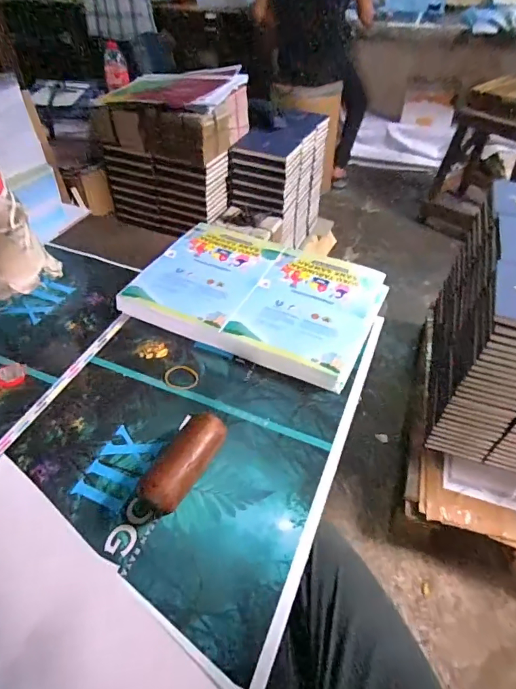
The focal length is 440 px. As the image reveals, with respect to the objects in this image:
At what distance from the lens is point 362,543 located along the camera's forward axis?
3.955 ft

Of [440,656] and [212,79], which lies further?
[212,79]

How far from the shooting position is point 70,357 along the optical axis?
554mm

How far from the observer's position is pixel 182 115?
1381mm

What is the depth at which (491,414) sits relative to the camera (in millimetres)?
1063

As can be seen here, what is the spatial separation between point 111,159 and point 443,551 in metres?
1.706

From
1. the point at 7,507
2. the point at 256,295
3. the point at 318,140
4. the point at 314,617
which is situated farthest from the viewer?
the point at 318,140

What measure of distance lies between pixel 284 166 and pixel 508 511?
1282 millimetres

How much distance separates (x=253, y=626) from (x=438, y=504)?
875 millimetres

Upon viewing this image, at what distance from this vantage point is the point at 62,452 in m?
0.447

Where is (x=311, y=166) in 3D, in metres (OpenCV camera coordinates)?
(0.222, -0.734, 1.795)

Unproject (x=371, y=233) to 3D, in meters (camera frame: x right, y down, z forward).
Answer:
(0.607, -0.596, 2.341)

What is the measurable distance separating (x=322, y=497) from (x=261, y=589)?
0.323 feet

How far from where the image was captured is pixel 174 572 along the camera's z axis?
376 mm

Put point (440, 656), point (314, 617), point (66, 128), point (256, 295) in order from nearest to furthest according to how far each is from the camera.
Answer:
point (314, 617)
point (256, 295)
point (440, 656)
point (66, 128)

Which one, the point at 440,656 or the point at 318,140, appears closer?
the point at 440,656

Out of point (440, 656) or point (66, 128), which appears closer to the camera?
point (440, 656)

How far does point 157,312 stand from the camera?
57.2cm

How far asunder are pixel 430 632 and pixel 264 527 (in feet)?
2.996

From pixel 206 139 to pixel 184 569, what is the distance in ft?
4.335

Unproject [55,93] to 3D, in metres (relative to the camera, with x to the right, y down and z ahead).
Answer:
(-0.733, -0.907, 1.577)

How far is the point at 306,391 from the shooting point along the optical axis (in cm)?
51.5

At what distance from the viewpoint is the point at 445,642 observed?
1.025 meters
